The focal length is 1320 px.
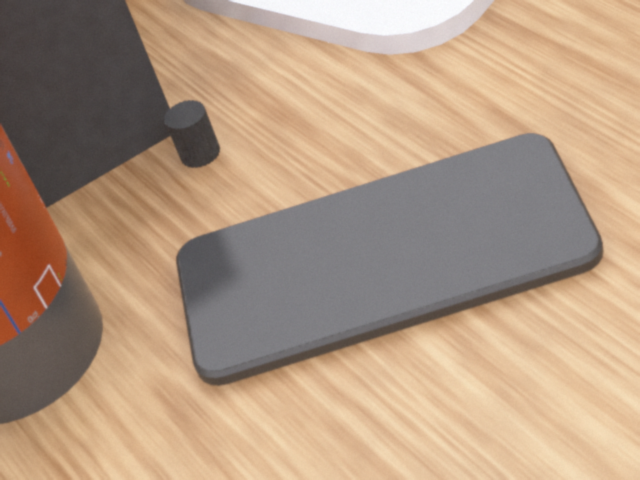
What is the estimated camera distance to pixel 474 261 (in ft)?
1.64

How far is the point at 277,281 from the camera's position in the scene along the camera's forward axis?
1.693 feet

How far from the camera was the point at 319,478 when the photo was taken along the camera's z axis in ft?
1.50

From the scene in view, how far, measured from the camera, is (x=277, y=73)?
0.62 m

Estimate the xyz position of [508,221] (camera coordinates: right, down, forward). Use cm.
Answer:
(7.3, -0.7, 50.9)

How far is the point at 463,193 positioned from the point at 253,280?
0.09m

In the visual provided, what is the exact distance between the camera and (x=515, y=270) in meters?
0.49

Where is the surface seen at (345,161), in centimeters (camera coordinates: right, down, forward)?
(1.1, -3.4, 56.7)

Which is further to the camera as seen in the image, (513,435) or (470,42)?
(470,42)

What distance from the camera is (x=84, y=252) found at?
566mm

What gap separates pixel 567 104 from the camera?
0.56 m

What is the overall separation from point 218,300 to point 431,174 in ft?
0.33

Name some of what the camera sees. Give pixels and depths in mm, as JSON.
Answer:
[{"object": "phone", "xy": [383, 258], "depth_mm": 511}]

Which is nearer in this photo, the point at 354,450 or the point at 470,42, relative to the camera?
the point at 354,450

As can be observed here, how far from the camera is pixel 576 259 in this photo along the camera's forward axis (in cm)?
48.8

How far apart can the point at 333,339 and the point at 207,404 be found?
53 mm

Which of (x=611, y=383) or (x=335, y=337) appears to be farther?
(x=335, y=337)

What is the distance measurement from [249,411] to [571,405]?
0.384 feet
